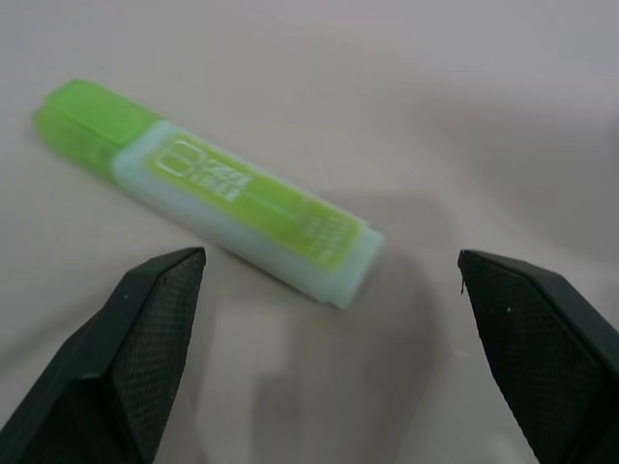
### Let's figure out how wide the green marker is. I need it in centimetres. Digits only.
2.5

